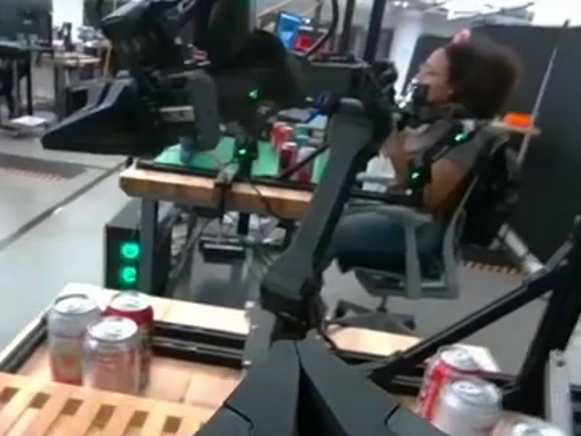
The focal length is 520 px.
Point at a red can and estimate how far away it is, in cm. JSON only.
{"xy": [455, 364], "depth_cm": 63.5}
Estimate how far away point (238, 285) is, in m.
2.787
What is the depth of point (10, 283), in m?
2.713
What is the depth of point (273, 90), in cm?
50.4
